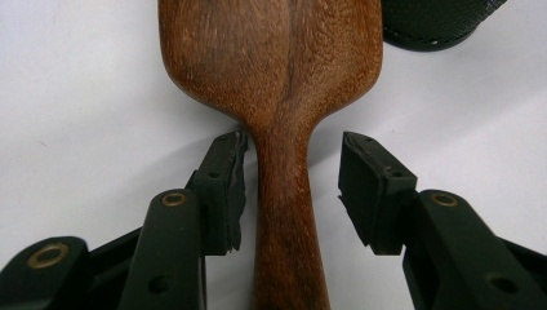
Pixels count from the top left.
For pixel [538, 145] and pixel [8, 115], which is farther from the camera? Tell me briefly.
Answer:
Pixel [538, 145] is deeper.
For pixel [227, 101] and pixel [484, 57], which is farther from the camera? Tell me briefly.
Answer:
Pixel [484, 57] is deeper.
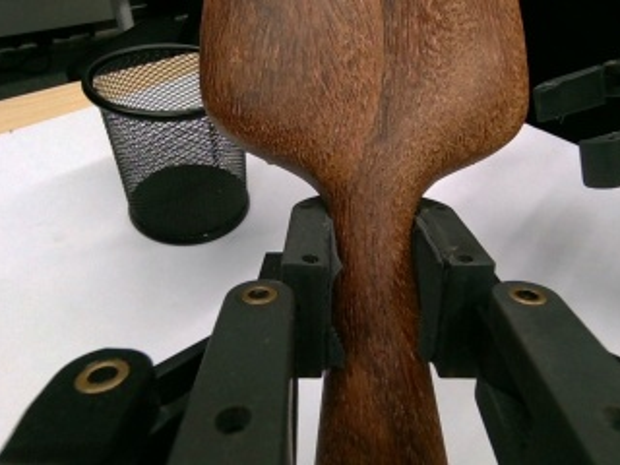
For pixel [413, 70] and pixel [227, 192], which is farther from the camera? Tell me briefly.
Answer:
Pixel [227, 192] is deeper.
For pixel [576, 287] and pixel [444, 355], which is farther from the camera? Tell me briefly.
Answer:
Pixel [576, 287] is deeper.
